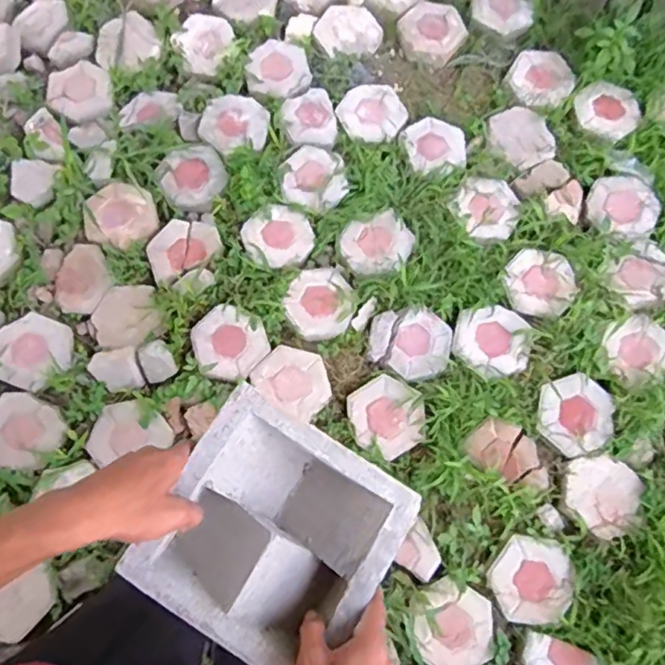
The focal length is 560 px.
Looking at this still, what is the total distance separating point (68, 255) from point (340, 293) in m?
0.77

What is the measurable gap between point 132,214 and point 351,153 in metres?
0.66

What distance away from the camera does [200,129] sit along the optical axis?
168.0 centimetres

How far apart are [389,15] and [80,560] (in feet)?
6.02

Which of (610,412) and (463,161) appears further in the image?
(463,161)

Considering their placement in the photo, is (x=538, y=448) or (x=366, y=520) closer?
(x=366, y=520)

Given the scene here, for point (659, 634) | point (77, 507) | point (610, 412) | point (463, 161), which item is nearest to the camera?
point (77, 507)

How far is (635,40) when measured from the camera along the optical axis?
1.65 meters

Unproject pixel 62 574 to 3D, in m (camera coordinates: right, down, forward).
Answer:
(-0.645, 0.578, 1.292)

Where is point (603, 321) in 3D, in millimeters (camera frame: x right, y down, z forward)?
(711, -28, 1527)

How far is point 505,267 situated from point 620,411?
1.540 feet

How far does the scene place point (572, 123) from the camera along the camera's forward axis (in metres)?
1.74

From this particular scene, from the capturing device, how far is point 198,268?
61.74 inches

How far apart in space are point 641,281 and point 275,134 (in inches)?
43.64

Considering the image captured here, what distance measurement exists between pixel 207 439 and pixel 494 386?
1.11 m

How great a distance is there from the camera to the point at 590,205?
165.7cm

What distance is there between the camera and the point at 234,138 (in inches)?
65.98

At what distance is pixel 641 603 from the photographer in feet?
4.17

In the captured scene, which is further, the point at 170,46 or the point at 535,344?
the point at 170,46

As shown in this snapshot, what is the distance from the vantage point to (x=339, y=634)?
47.6 centimetres

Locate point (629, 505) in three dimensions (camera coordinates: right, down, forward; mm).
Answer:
(723, 423, 1412)

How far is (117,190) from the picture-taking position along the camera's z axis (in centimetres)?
158.1

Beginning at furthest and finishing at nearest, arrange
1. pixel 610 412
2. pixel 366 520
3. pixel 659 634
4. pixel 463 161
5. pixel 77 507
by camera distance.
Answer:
pixel 463 161 → pixel 610 412 → pixel 659 634 → pixel 366 520 → pixel 77 507
